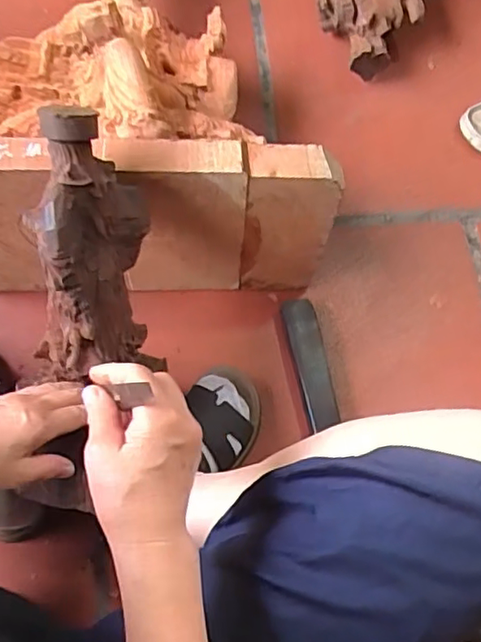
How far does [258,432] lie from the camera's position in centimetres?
69.8

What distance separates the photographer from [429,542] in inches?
13.39

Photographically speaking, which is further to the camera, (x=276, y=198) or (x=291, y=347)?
(x=291, y=347)

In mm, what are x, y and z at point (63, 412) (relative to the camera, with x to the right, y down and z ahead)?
(-150, 79, 505)

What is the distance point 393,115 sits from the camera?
0.926m

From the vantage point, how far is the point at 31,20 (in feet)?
3.044

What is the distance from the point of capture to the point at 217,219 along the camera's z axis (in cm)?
64.1

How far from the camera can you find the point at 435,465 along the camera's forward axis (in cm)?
35.4

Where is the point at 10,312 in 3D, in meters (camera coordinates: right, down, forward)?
(-0.292, -0.010, 0.765)

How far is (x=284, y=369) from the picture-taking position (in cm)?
76.3

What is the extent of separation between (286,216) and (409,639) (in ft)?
1.395

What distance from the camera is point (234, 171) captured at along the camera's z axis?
0.579 meters

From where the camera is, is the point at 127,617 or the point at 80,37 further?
the point at 80,37

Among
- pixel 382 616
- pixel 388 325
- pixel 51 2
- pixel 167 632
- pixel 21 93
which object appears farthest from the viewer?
pixel 51 2

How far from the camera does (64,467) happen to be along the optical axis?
0.518m

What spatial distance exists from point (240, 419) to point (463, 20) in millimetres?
706

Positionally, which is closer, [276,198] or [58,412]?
[58,412]

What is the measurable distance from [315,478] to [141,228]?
0.307m

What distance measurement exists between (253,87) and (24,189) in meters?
0.475

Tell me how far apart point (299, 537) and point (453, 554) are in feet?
0.314

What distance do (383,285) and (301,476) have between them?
0.448 meters

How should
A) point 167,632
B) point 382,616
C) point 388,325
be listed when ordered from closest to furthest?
1. point 167,632
2. point 382,616
3. point 388,325

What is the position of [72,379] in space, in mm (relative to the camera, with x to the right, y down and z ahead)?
(-156, 55, 552)
